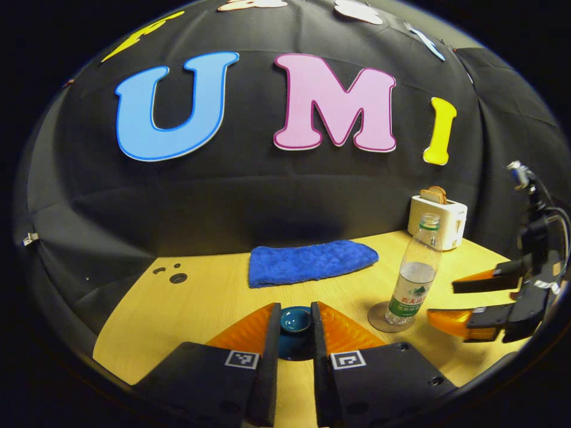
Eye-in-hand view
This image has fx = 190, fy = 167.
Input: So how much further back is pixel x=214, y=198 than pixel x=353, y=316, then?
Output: 15.6 centimeters
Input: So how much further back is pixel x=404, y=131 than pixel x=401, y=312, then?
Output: 22.3 centimeters
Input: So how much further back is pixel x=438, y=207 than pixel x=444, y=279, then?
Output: 11.5 centimeters
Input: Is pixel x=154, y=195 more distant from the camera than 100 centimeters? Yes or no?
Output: no
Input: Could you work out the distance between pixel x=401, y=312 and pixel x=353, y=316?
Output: 9.8 centimeters
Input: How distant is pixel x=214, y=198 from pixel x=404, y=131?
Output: 59.7 centimeters
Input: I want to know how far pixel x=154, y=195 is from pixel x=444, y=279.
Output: 79.5 centimeters
